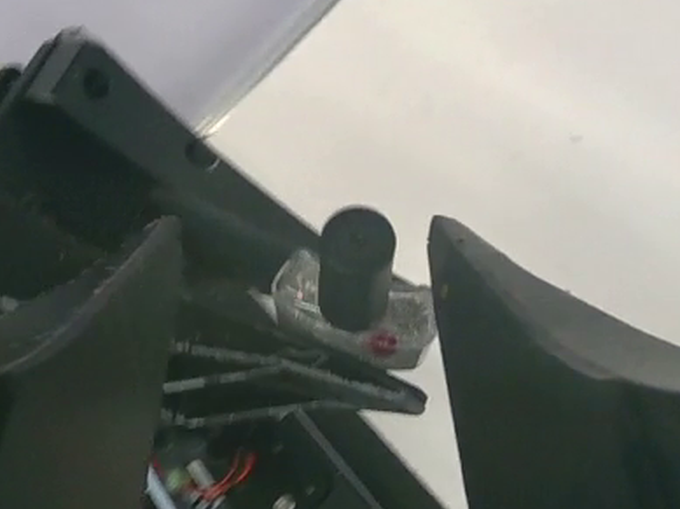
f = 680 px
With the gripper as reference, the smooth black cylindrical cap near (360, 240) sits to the right.
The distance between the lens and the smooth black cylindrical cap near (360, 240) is 14 cm.
